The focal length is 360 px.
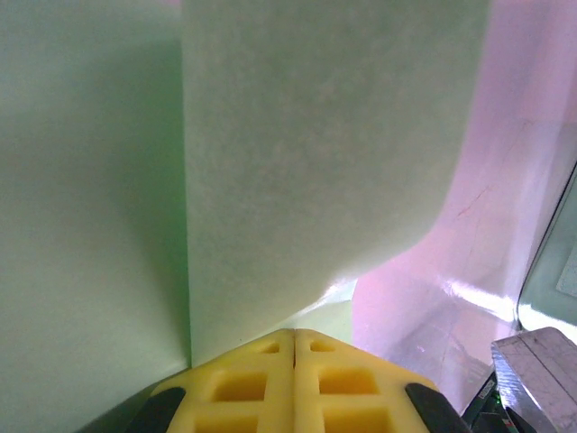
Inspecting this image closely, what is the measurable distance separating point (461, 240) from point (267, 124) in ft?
0.479

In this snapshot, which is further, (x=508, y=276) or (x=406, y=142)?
(x=508, y=276)

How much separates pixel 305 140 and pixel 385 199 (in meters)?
0.040

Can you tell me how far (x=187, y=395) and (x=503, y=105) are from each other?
0.176m

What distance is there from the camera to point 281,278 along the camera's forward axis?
82 millimetres

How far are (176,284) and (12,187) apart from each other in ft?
0.096

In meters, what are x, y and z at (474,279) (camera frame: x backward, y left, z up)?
(-0.221, -0.117, -0.040)

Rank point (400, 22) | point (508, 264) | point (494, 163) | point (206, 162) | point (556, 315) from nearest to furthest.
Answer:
1. point (206, 162)
2. point (400, 22)
3. point (494, 163)
4. point (508, 264)
5. point (556, 315)

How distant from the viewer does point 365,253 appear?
0.105 metres

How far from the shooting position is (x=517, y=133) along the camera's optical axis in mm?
195

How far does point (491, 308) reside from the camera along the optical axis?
0.293 metres

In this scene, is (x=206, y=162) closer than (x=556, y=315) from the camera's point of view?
Yes

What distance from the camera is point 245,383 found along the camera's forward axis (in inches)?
2.86

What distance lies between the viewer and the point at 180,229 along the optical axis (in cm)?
6.0

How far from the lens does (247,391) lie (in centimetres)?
7.3

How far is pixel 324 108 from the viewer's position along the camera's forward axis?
0.243ft

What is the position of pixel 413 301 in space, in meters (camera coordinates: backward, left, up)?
(-0.153, -0.054, -0.037)
